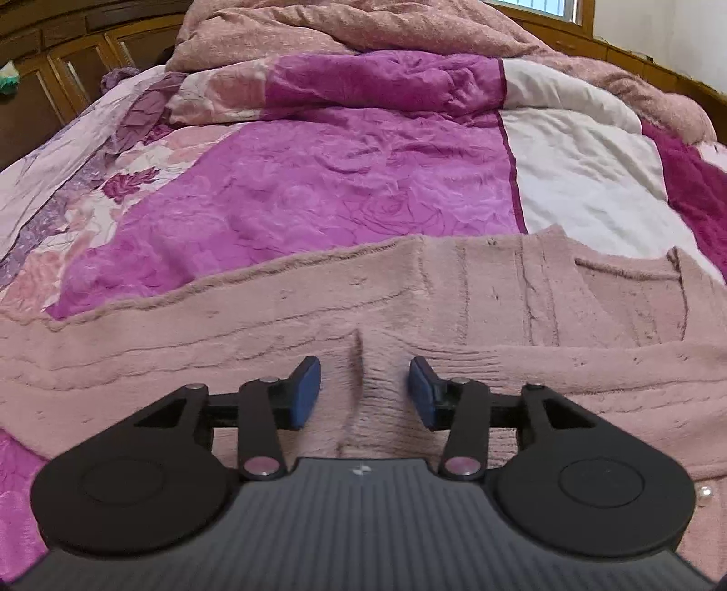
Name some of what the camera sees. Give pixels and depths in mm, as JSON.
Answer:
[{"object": "pink knitted sweater", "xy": [476, 309], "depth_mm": 209}]

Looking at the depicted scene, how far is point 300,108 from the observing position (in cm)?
50.1

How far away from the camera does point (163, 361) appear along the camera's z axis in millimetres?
174

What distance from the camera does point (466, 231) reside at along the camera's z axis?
0.284 metres

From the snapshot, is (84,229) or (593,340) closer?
(593,340)

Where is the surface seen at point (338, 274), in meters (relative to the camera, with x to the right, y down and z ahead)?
(-0.017, -0.008, 0.227)

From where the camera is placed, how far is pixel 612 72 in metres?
0.436

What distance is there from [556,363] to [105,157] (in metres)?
0.668

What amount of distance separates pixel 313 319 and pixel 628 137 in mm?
569

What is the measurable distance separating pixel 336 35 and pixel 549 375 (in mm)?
689

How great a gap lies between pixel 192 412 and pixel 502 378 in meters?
0.138

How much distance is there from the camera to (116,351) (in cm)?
17.7

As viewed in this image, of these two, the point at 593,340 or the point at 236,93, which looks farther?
the point at 236,93

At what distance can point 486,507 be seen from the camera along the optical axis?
0.047 m

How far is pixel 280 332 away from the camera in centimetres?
19.1

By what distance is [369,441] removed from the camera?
139mm

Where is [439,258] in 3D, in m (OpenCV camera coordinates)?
(0.053, -0.019, 0.235)

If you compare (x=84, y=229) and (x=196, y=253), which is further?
(x=84, y=229)
